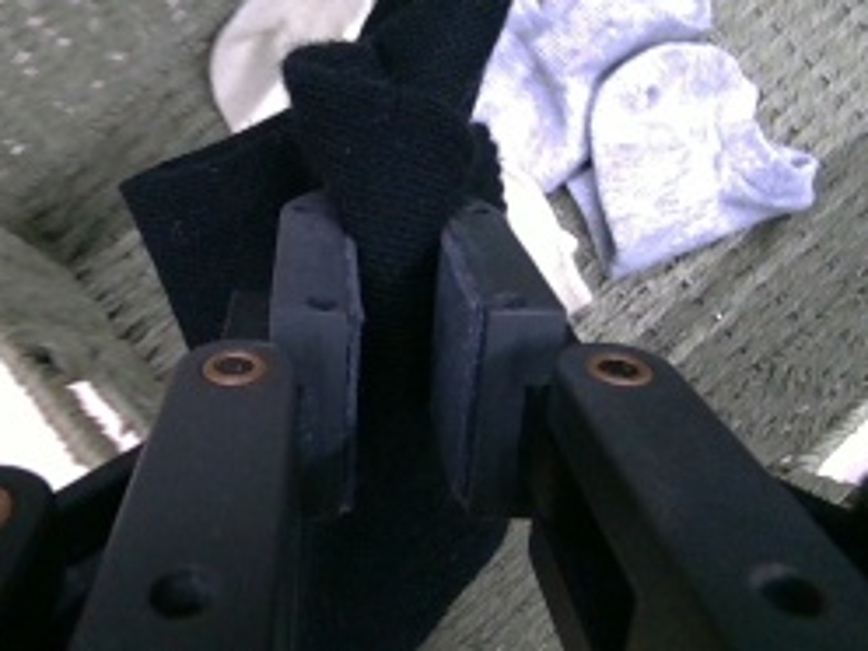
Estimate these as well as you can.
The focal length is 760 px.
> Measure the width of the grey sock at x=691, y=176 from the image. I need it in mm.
Around 69 millimetres across.
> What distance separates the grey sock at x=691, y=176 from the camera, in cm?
About 27.9 centimetres.
